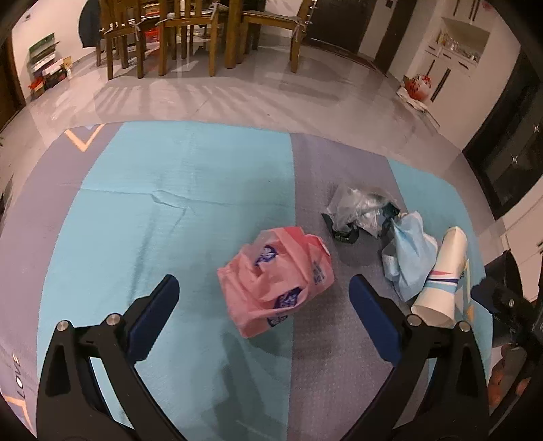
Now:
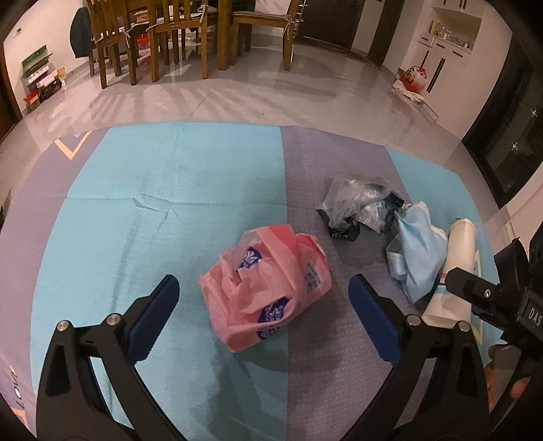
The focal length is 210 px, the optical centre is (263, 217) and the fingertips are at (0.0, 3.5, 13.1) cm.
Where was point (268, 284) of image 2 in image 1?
[284, 276]
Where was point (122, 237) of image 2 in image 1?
[140, 231]
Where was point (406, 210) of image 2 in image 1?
[401, 218]
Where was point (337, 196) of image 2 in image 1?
[340, 202]
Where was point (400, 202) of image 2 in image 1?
[397, 211]
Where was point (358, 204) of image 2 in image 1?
[359, 211]
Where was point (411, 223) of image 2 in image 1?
[405, 230]
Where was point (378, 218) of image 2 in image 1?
[376, 224]
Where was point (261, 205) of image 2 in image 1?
[272, 206]
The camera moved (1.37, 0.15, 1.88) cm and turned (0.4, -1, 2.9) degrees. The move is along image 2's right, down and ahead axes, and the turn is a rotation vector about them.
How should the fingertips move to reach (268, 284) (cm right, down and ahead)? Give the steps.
Match in image 1: (284, 276)
Lens distortion: small
Without the rotation = (284, 276) rotated by (-0.4, 1, -2.9) degrees = (291, 276)
Disparity in x = 291 - 268 = 23 px
Pixels from centre = 291 - 263 = 28 px
Depth = (focal length × move right - pixels from centre × move ahead) / disparity = (210 × 1.37 - 28 × 1.88) / 23 = (287.7 - 52.64) / 23 = 235.06 / 23 = 10.2 cm
Right of the camera ≈ 0.2 cm
Down from the camera ≈ 3.4 cm
From the fingertips = (right, down, depth) - fingertips = (0.2, 3.4, 10.2) - (0.0, 3.5, 13.1) = (0.2, -0.1, -2.9) cm
Between the fingers? maybe
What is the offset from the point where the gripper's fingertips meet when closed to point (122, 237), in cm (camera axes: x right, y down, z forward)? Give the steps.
Match in image 1: (140, 231)
Lens distortion: too large to triangulate
Depth by eye ≈ 15.4 cm
Right of the camera ≈ -12.5 cm
Down from the camera ≈ 1.8 cm
From the fingertips = (right, down, depth) - fingertips = (-12.5, 1.8, 15.4) - (0.0, 3.5, 13.1) = (-12.5, -1.7, 2.3) cm
Between the fingers? no
